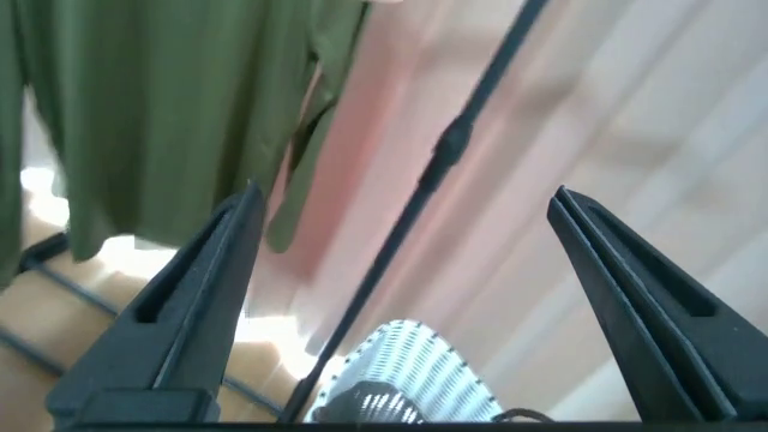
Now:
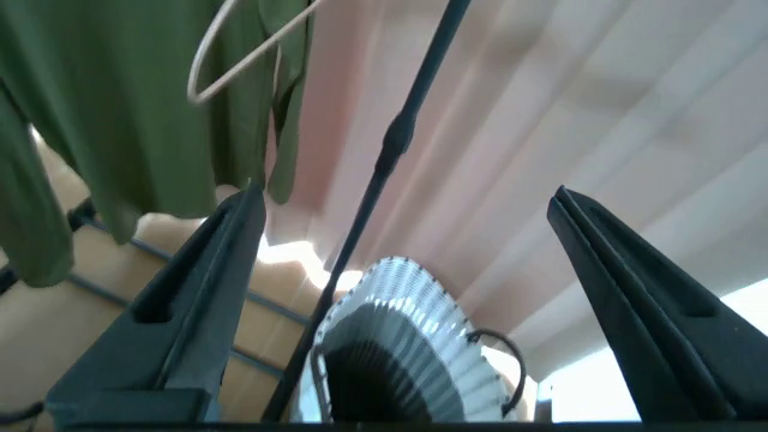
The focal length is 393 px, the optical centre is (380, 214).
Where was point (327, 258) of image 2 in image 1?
[309, 338]
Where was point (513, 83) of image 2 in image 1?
[542, 135]
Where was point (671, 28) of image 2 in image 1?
[699, 87]
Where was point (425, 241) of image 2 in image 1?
[428, 318]
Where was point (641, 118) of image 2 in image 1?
[669, 178]
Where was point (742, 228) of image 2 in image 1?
out of view
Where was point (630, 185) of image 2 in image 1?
hidden
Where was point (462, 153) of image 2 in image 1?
[482, 211]
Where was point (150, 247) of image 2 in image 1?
[103, 301]
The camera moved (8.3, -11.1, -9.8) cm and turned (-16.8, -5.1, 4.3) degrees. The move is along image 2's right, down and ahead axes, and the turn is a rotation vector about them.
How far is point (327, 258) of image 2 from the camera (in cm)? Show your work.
In image 1: (309, 338)
Lens distortion: small
With the camera's turn undone = (309, 338) rotated by (16.8, 5.1, -4.3) degrees = (352, 222)
Disparity in y = 222 − 258 = -36 px
Pixels from centre = 222 − 214 = 8 px
Depth = (focal length × move down − pixels from centre × move ahead) / disparity = (393 × (-11.1) − 8 × (-9.8)) / (-36) = (-4362.3 − (-78.4)) / (-36) = -4283.9 / (-36) = 119.0 cm
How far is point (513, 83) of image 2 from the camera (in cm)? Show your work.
In image 1: (542, 135)
Lens distortion: small
With the camera's turn undone = (542, 135) rotated by (16.8, 5.1, -4.3) degrees = (595, -20)
Disparity in y = -20 − 83 = -103 px
Pixels from centre = -20 − 214 = -234 px
Depth = (focal length × move down − pixels from centre × move ahead) / disparity = (393 × (-11.1) − (-234) × (-9.8)) / (-103) = (-4362.3 − 2293.2) / (-103) = -6655.5 / (-103) = 64.6 cm
